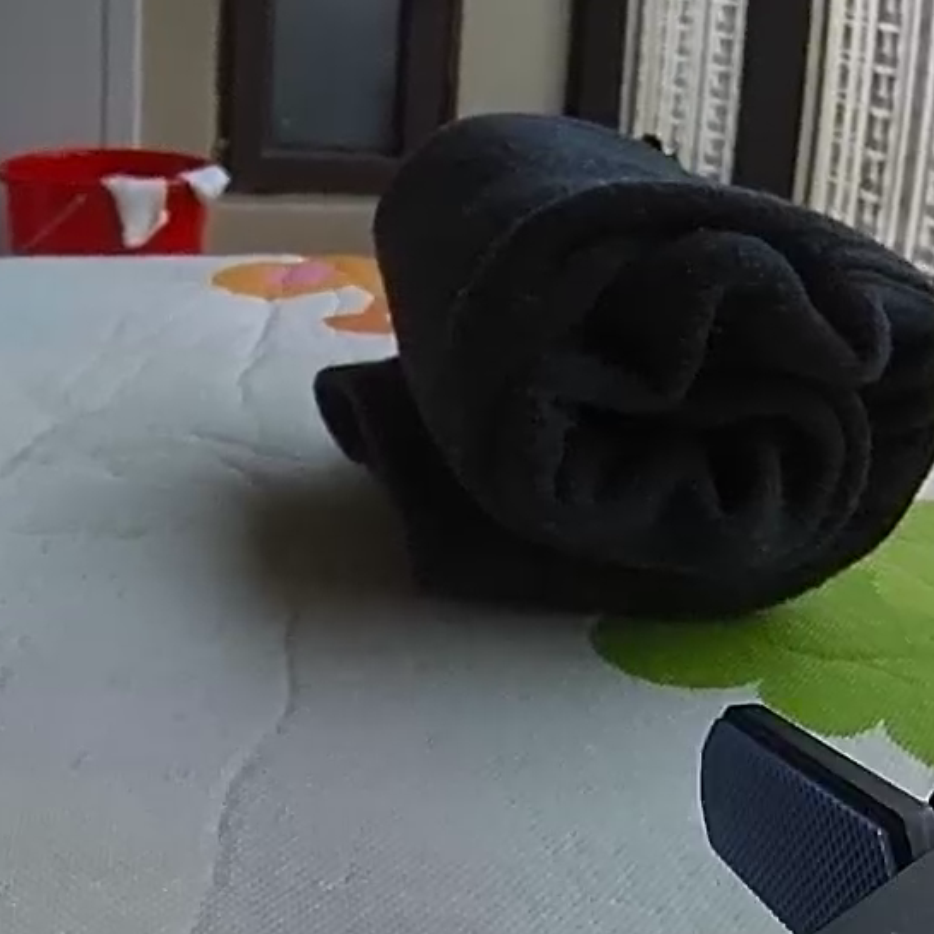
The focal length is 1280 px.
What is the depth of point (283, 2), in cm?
225.7
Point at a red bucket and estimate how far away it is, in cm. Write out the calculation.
Pixel: (59, 212)
Edges: (7, 201), (204, 201)
Size in the image = 204 - 7 = 197 px
Actual size: about 30.3 cm
Depth = focal length * actual size / size in the image = 1280 * 30.3 / 197 = 196.9 cm
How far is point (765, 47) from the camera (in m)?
1.627
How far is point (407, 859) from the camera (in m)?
0.209
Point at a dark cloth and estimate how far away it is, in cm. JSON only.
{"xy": [601, 474], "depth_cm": 24.7}
